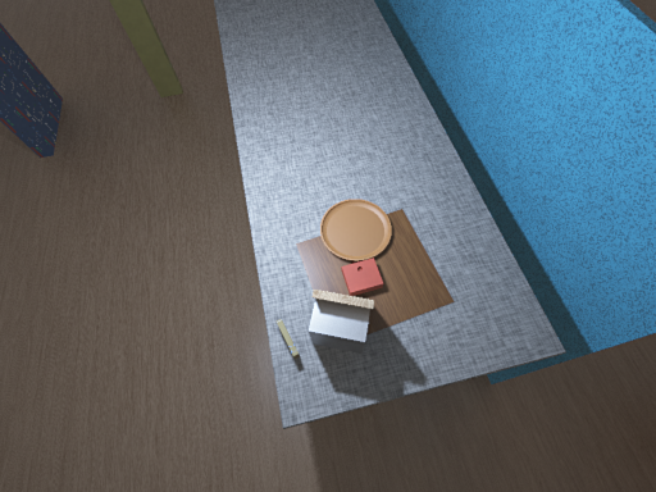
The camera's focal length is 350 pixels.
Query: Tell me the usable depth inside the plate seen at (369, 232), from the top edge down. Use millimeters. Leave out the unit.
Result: 10
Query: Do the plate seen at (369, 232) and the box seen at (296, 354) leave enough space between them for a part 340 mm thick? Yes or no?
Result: no
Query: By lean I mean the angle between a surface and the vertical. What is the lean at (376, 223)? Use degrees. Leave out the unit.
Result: 88
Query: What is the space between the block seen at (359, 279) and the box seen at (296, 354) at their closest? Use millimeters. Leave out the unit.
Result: 161
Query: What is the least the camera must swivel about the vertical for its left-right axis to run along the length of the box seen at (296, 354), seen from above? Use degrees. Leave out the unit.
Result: 61
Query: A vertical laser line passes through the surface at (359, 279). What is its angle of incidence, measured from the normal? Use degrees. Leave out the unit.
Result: 0
